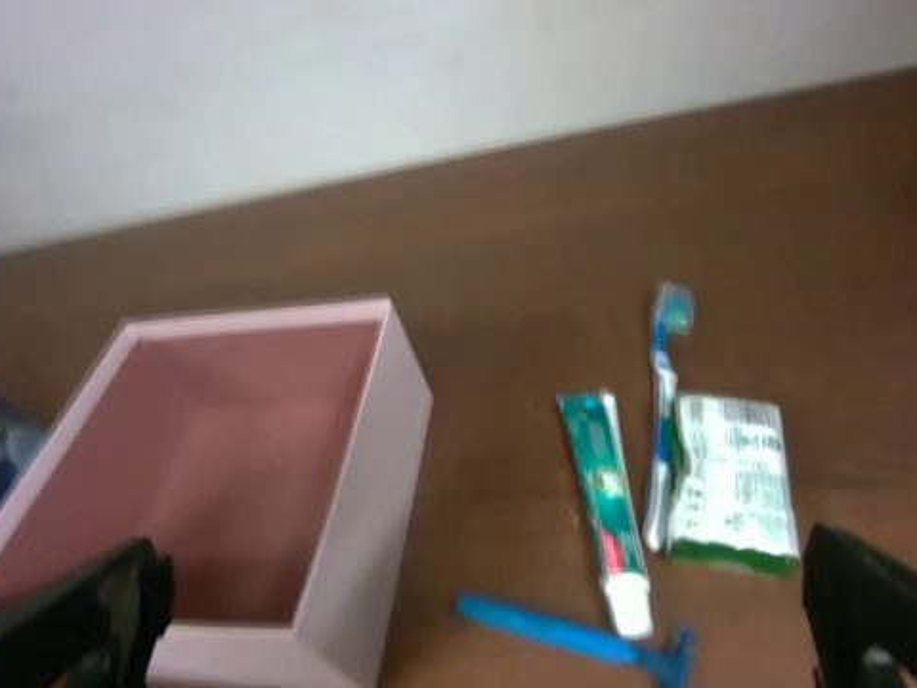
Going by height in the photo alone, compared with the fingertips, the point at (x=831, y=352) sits higher.
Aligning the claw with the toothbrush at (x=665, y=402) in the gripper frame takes 5 inches right and 4 inches down.
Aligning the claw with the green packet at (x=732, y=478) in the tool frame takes 5 inches right and 4 inches down.
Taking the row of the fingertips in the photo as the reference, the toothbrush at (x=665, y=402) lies above it.
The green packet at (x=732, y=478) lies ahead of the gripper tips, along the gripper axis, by 7 inches.
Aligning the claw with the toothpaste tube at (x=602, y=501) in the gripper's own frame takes 3 inches right and 5 inches down.
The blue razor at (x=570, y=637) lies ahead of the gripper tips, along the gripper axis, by 5 inches.
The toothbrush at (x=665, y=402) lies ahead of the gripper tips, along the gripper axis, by 10 inches.
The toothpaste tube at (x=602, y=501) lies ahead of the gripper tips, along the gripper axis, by 7 inches.
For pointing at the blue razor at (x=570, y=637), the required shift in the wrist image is down.
